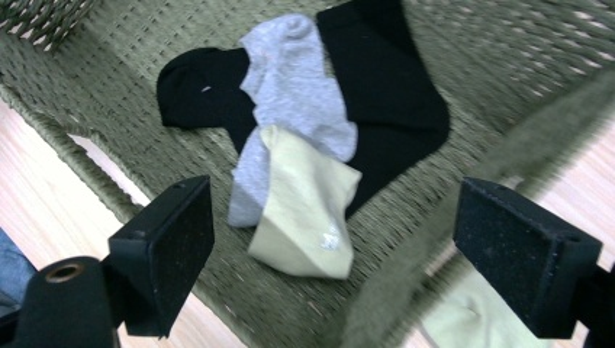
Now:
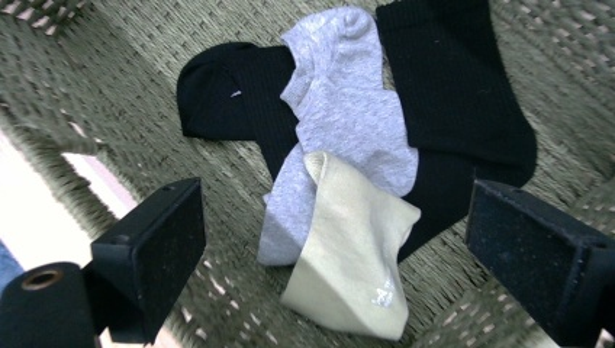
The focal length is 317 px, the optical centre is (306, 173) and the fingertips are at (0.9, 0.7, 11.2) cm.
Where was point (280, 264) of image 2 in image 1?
[248, 225]
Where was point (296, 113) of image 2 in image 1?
[254, 100]
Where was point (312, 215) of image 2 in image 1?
[269, 179]
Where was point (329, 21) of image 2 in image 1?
[277, 25]
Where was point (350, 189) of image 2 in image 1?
[297, 153]
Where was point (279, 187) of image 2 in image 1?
[243, 161]
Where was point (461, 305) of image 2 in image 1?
[402, 251]
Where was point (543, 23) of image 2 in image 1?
[444, 19]
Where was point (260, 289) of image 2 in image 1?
[230, 245]
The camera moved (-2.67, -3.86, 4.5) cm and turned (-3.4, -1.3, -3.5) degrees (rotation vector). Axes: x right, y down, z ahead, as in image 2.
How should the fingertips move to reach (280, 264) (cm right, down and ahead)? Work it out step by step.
Match in image 1: (248, 225)
Lens distortion: small
Without the rotation = (248, 225) rotated by (3.4, 1.3, 3.5) degrees = (253, 202)
Parallax in y = 202 - 264 = -62 px
Pixels from centre = 202 - 173 = 29 px
Depth = (focal length × move down - pixels from centre × move ahead) / parallax = (317 × (-3.86) - 29 × 4.5) / (-62) = (-1223.62 - 130.5) / (-62) = -1354.12 / (-62) = 21.8 cm
Right of the camera = (x - centre x) × depth / focal length = (280 - 306) × 21.8 / 317 = -1.8 cm
Down from the camera = (y - centre y) × depth / focal length = (264 - 173) × 21.8 / 317 = 6.3 cm
From the fingertips = (right, down, depth) - fingertips = (-1.8, 6.3, 21.8) - (0.9, 0.7, 11.2) = (-2.7, 5.6, 10.6) cm
If I closed now, would that point be between the fingertips? no
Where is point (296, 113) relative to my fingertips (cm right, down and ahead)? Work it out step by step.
Match in image 1: (254, 100)
Lens distortion: small
Without the rotation = (254, 100) rotated by (3.4, 1.3, 3.5) degrees = (266, 77)
Parallax in y = 77 - 113 = -36 px
Pixels from centre = 77 - 173 = -96 px
Depth = (focal length × move down - pixels from centre × move ahead) / parallax = (317 × (-3.86) - (-96) × 4.5) / (-36) = (-1223.62 - (-432)) / (-36) = -791.62 / (-36) = 22.0 cm
Right of the camera = (x - centre x) × depth / focal length = (296 - 306) × 22.0 / 317 = -0.7 cm
Down from the camera = (y - centre y) × depth / focal length = (113 - 173) × 22.0 / 317 = -4.2 cm
From the fingertips = (right, down, depth) - fingertips = (-0.7, -4.2, 22.0) - (0.9, 0.7, 11.2) = (-1.6, -4.9, 10.8) cm
If I closed now, would that point be between the fingertips? no
